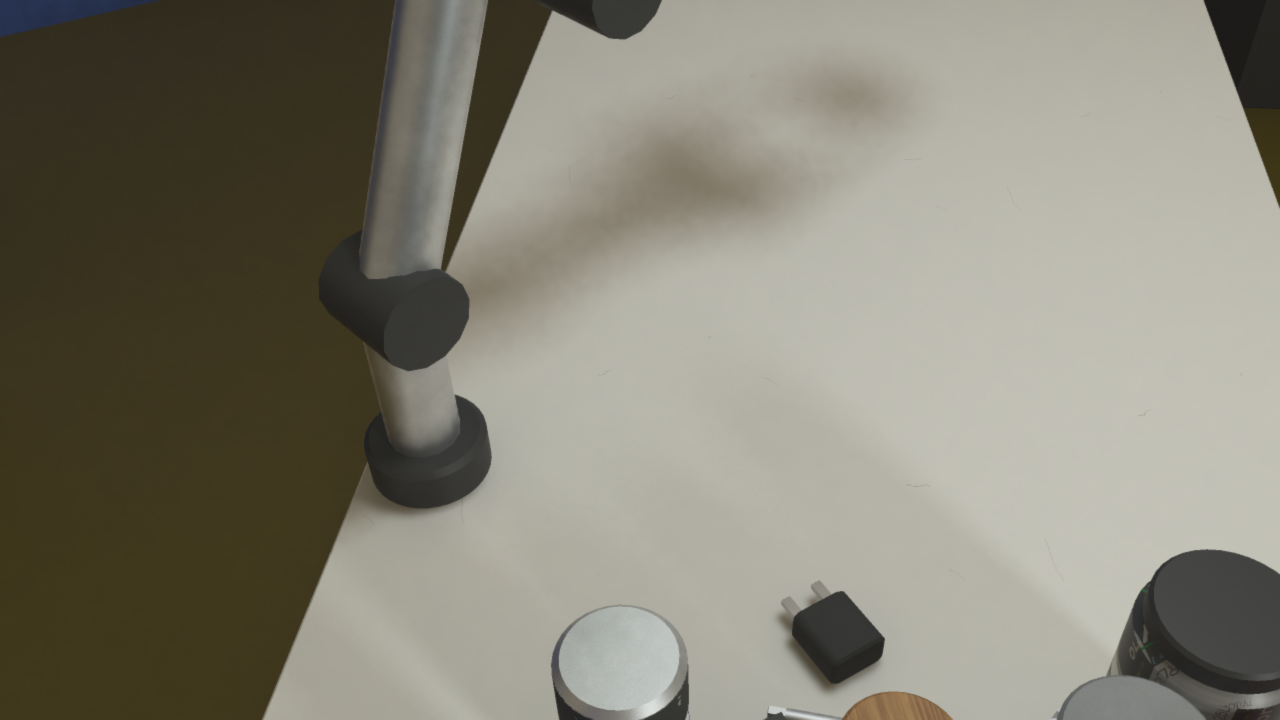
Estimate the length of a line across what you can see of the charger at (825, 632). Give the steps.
True span ≈ 4.0 cm
Edges: (804, 650), (857, 608)
Span in pixels = √((857 − 804)² + (650 − 608)²) = 68 px
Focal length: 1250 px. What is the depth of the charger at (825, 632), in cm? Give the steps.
Depth = focal length × true span / span in pixels = 1250 × 4.0 / 68 = 73.5 cm
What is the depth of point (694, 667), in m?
0.735
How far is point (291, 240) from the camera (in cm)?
232.0
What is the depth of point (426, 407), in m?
0.790
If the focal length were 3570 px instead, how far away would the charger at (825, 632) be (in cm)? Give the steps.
Depth = focal length × true span / span in pixels = 3570 × 4.0 / 68 = 210.0 cm
